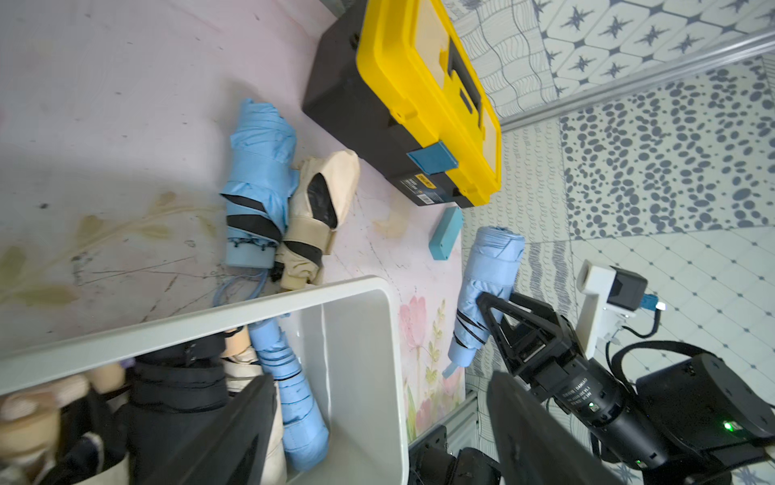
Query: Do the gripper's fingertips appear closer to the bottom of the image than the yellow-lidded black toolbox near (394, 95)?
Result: Yes.
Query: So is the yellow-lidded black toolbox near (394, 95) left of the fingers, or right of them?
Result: From what I can see, right.
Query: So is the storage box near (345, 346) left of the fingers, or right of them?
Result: From what I can see, left.
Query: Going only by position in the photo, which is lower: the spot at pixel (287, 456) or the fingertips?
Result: In the photo, the spot at pixel (287, 456) appears lower than the fingertips.
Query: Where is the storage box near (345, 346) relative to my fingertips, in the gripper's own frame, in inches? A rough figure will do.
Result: It's 2 inches left, 6 inches down and 7 inches forward in the gripper's frame.
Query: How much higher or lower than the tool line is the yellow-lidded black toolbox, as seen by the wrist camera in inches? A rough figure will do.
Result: Nudge it 3 inches up.
